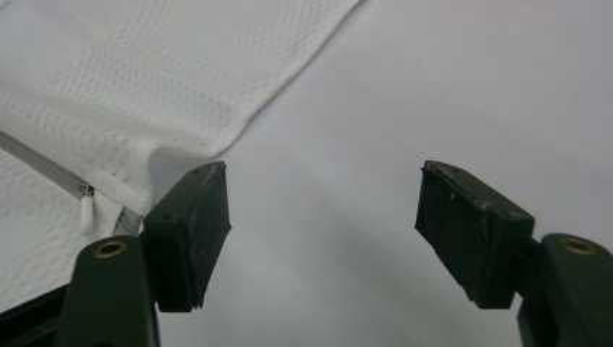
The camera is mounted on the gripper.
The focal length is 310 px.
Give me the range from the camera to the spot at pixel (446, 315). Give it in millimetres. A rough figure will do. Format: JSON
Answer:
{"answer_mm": 127}
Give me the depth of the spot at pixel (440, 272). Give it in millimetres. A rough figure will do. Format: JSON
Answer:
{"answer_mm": 135}
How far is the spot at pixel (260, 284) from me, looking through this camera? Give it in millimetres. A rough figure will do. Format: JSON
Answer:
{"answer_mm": 142}
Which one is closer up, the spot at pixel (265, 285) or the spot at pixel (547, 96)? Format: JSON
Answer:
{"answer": "spot at pixel (265, 285)"}
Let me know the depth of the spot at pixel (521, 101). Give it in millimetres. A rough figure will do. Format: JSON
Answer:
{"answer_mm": 170}
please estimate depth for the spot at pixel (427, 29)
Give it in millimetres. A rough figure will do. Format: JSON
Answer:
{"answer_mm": 207}
